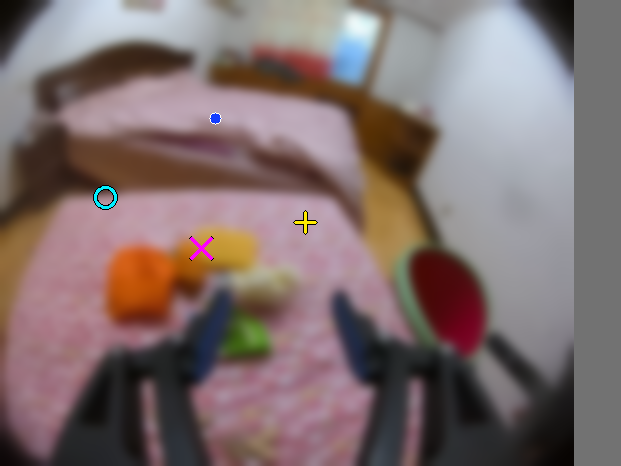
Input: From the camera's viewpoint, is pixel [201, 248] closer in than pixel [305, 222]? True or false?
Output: true
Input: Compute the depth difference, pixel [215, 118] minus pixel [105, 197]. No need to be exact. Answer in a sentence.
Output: The camera's distance to pixel [215, 118] is greater than its distance to pixel [105, 197] by 487 mm.
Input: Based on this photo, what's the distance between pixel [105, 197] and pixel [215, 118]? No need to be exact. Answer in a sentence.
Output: The distance from pixel [105, 197] to pixel [215, 118] is 641 mm.
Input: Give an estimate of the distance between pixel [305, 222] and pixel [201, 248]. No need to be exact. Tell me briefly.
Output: Straight-line distance, pixel [305, 222] to pixel [201, 248]: 175 mm.
